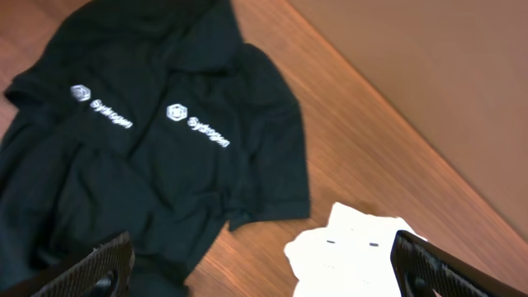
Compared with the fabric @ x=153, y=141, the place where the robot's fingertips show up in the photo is lower.
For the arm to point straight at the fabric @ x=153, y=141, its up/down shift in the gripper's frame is 6.8 centimetres down.
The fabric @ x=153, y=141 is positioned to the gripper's left.
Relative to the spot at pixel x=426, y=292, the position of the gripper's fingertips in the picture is higher.
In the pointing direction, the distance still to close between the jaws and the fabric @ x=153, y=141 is 23.8 centimetres.
